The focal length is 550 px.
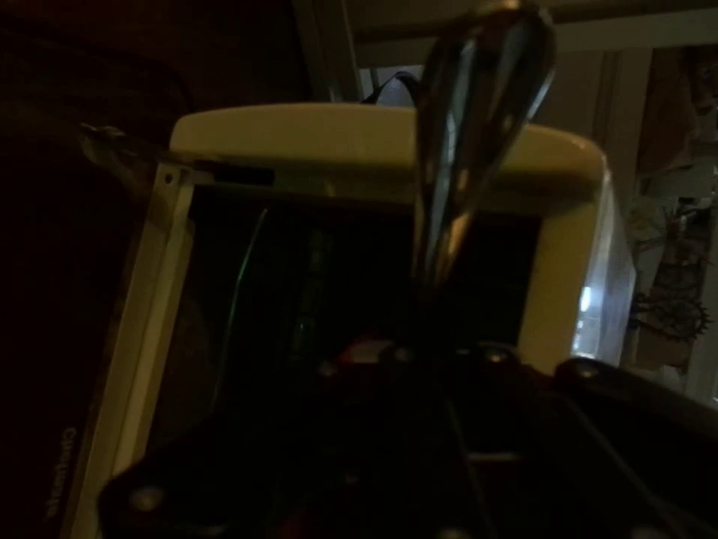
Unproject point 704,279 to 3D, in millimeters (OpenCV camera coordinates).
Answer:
(1086, 32, 1829)

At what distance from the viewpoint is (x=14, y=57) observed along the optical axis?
202mm

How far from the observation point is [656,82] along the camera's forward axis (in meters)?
1.489

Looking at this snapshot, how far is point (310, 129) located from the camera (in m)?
0.209

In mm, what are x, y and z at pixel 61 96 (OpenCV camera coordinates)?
(-124, -72, 220)

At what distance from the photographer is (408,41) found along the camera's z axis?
0.331 m

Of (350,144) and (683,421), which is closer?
(683,421)

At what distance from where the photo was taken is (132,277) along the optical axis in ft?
0.761

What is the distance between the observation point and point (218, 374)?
0.951 ft

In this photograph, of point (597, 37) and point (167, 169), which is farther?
point (597, 37)

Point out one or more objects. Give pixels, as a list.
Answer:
- spoon [472, 128]

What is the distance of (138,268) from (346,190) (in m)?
0.099

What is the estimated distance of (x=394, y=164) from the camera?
0.192 metres

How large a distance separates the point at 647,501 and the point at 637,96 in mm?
1618

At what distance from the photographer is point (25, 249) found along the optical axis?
0.702 feet

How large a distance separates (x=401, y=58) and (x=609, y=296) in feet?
0.631

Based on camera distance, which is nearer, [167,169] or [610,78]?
[167,169]

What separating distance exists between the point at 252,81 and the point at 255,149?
119 millimetres
